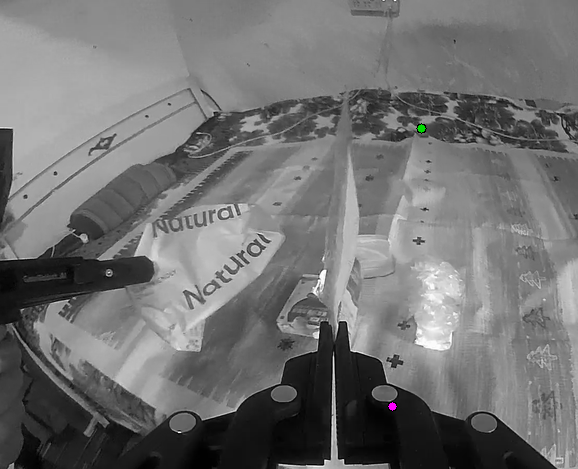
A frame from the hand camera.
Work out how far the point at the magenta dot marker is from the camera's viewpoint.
Looks like 2.7 inches.

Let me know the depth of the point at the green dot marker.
Its depth is about 37.1 inches.

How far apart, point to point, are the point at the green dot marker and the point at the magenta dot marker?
Roughly 40.8 inches in a straight line.

